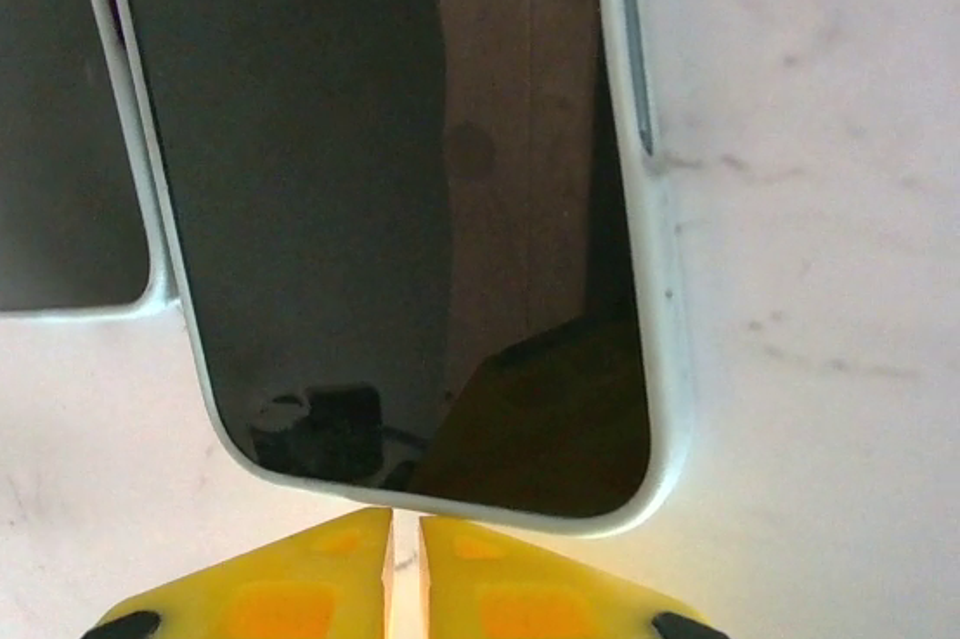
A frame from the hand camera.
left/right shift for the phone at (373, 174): 0.005m left
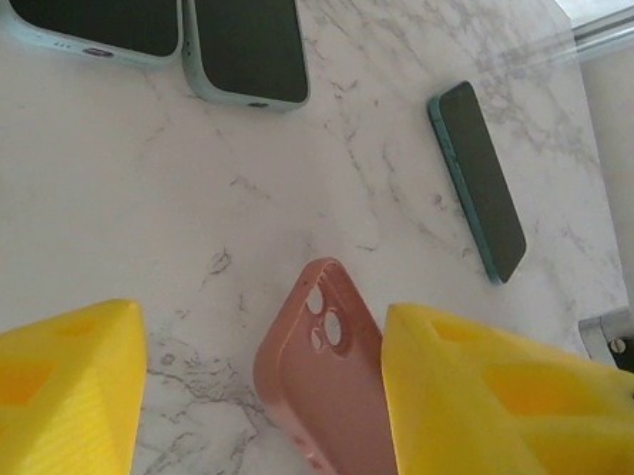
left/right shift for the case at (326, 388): 0.024m right
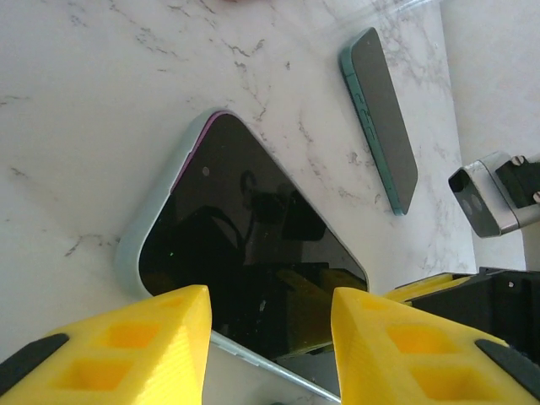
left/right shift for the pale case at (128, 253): 0.042m left
